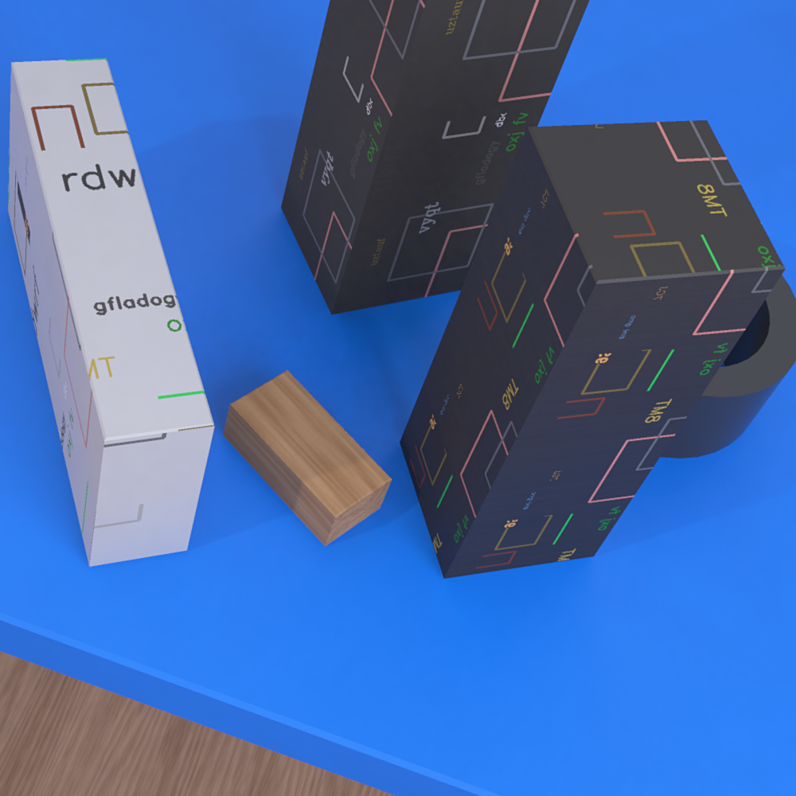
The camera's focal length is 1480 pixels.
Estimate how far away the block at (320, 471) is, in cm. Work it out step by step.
Actual size ≈ 6.9 cm
Edges: (248, 393), (363, 518)
Apparent size = sqrt((363 - 248)^2 + (518 - 393)^2) = 170 px
Depth = focal length * actual size / apparent size = 1480 * 6.9 / 170 = 60.1 cm
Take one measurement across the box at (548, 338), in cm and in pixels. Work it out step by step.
Actual size ≈ 9.6 cm
Edges: (457, 301), (698, 399)
Apparent size = sqrt((698 - 457)^2 + (399 - 301)^2) = 260 px
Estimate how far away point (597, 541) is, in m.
0.610
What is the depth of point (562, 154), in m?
0.480
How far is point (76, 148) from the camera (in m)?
0.571
